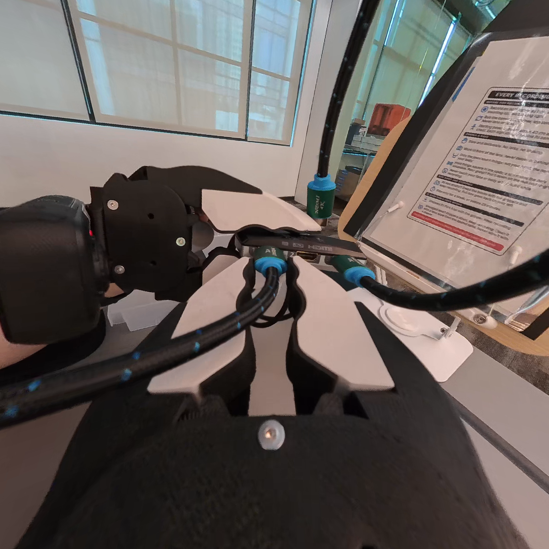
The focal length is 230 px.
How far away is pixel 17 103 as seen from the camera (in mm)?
1771

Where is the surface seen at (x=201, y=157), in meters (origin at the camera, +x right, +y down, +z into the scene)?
(-0.848, -1.350, 2.663)

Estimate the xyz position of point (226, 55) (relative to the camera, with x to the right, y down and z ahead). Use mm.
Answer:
(-492, -2237, 2354)

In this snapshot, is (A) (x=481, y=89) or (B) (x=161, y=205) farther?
(A) (x=481, y=89)

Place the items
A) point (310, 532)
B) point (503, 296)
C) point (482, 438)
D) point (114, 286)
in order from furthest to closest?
1. point (482, 438)
2. point (114, 286)
3. point (503, 296)
4. point (310, 532)

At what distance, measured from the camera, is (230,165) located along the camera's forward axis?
290.2 cm

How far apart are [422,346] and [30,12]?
303.0cm

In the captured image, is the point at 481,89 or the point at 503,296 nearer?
the point at 503,296

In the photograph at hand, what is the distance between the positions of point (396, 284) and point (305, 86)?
3120 mm

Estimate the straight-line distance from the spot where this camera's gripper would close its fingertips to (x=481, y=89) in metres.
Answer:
0.392

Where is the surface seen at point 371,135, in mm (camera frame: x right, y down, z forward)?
(1451, -2095, 3462)

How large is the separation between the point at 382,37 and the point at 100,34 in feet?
11.425

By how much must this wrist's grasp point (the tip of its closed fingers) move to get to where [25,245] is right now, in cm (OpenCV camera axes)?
(-7.0, -0.1, -7.9)

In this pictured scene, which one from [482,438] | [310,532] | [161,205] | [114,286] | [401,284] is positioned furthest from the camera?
[401,284]

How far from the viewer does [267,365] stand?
339 millimetres

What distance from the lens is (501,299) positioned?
62 millimetres

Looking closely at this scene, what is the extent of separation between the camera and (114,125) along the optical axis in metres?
2.134

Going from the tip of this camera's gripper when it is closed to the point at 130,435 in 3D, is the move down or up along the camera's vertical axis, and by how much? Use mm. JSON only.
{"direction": "down", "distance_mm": 45}

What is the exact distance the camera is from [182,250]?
155mm

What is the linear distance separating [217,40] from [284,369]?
314.7cm

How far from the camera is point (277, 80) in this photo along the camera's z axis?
2.744 meters

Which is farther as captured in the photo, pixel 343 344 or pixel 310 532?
pixel 343 344

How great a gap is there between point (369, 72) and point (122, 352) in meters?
4.636

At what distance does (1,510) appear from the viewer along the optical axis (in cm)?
19.1

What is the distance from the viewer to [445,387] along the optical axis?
35.5 centimetres

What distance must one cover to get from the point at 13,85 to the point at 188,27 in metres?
1.483

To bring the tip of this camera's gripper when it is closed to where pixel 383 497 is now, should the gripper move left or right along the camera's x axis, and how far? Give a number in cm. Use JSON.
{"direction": "right", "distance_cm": 2.1}
